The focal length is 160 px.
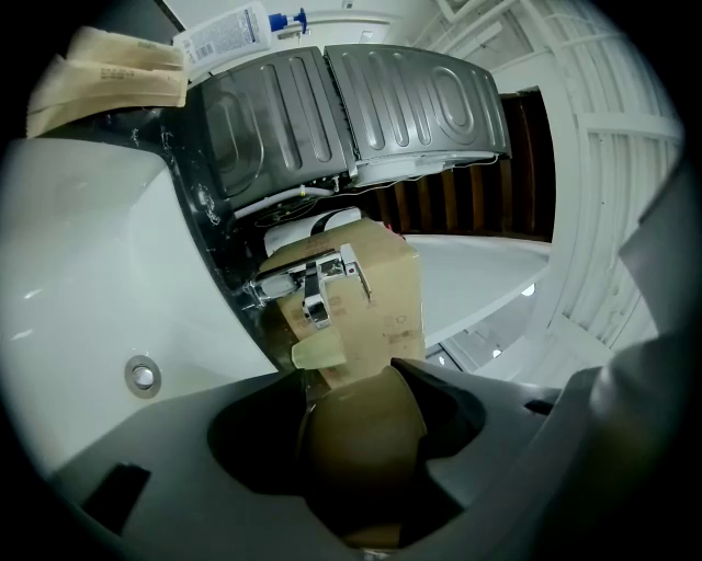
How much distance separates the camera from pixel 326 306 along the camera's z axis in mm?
156

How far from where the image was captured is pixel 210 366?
187 mm

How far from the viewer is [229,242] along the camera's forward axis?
20.6cm

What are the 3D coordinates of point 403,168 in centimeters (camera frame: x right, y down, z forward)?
(18.8, -40.0, 52.4)

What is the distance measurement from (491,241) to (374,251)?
1.689 m

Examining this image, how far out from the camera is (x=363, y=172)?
533mm

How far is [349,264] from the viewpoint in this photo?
9.63 inches

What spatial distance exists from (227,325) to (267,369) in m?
0.102

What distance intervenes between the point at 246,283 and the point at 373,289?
245mm

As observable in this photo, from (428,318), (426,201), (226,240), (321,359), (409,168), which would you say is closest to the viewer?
(226,240)

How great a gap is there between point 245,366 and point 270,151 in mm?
546

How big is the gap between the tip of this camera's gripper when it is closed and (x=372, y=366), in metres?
0.442

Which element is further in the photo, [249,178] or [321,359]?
[249,178]

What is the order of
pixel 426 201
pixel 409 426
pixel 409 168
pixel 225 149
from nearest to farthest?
pixel 409 426
pixel 225 149
pixel 409 168
pixel 426 201

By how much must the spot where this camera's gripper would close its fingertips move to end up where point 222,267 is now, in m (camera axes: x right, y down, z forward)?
(-0.168, -0.066, 0.064)

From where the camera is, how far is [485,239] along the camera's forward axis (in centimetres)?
138.2

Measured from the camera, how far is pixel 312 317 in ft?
0.495

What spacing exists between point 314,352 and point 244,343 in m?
0.140

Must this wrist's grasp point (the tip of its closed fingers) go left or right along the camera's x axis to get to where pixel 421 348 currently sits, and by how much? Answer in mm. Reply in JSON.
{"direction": "right", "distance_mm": 214}

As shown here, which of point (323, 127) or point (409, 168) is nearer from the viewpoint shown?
point (323, 127)

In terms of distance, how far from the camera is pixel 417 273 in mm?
351

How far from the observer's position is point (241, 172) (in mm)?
395

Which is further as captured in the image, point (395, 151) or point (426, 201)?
point (426, 201)

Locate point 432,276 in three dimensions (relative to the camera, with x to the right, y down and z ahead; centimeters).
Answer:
(64.0, -0.8, 122.4)

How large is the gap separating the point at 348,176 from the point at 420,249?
147.1 centimetres

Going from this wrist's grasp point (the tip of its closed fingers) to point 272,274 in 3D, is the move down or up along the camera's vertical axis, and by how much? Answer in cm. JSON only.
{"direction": "up", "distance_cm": 5.8}

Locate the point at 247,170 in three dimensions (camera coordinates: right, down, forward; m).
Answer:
(-0.312, -0.323, 0.397)
